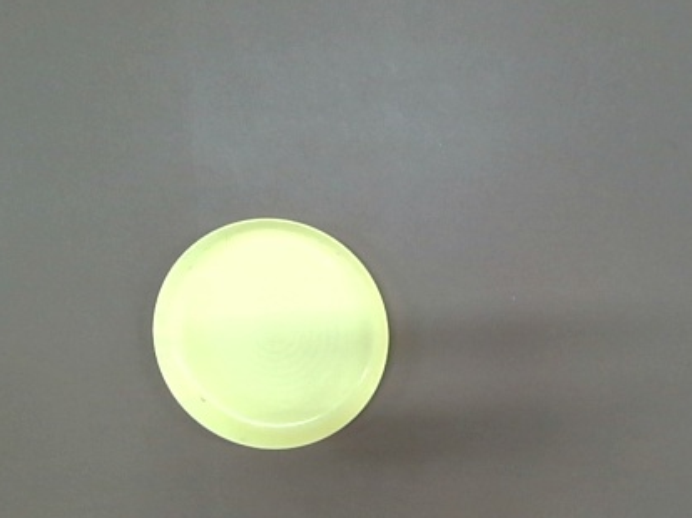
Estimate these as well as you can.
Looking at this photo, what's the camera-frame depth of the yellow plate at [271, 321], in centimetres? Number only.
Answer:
52.3
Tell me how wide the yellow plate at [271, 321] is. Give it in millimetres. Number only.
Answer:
187
